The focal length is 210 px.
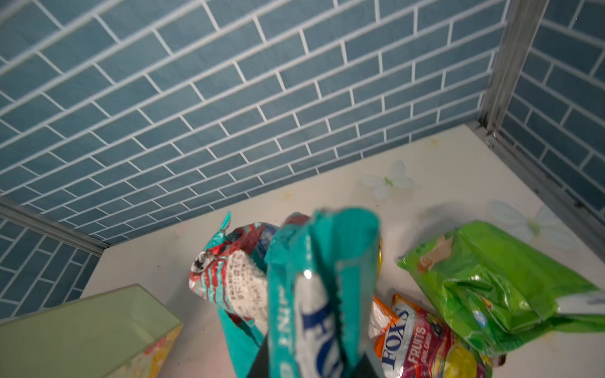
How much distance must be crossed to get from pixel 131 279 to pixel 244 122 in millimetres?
518

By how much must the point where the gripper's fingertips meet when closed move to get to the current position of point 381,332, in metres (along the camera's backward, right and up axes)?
(-0.204, 0.103, -0.125)

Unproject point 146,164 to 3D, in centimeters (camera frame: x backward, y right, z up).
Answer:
(-51.8, -39.3, 7.6)

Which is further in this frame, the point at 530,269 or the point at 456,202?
the point at 456,202

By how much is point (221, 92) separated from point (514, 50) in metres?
0.557

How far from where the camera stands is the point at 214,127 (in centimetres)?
46.5

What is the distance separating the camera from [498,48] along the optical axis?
1.352 ft

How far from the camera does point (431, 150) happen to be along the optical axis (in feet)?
1.629

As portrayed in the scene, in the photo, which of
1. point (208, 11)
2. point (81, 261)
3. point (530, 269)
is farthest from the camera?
point (81, 261)

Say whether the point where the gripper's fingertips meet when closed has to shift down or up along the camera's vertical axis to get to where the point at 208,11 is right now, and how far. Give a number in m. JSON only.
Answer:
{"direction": "up", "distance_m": 0.317}

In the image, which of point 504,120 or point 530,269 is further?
point 504,120

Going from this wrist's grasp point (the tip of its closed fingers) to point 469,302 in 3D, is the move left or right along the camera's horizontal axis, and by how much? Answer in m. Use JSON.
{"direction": "right", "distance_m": 0.169}

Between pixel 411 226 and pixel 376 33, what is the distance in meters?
0.331

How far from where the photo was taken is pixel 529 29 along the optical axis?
1.211 ft

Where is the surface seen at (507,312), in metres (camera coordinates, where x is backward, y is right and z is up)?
(-0.210, 0.198, -0.105)

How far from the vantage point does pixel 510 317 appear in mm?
207

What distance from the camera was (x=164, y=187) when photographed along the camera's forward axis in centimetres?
57.9

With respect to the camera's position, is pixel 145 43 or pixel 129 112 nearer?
pixel 145 43

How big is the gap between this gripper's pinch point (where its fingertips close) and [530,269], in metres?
0.258

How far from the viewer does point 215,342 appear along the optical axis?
0.408 meters

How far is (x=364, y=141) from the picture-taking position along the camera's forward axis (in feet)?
1.761

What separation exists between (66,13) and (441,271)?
2.020 feet

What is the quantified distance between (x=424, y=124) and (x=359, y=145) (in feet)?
0.524

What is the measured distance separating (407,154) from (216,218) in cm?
53.3

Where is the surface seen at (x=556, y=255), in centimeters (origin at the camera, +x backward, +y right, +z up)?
(-31.3, 36.7, -7.9)

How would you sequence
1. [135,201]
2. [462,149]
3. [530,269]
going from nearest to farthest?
[530,269]
[462,149]
[135,201]

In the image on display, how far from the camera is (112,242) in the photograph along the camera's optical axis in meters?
0.735
